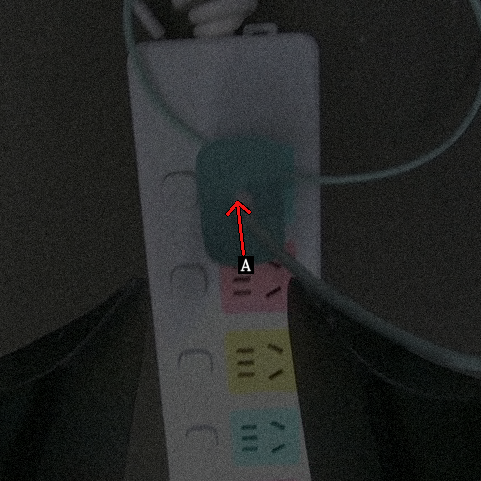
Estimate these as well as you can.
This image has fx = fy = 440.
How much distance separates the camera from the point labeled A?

around 18.4 centimetres

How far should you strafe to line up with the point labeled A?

right 0.7 centimetres

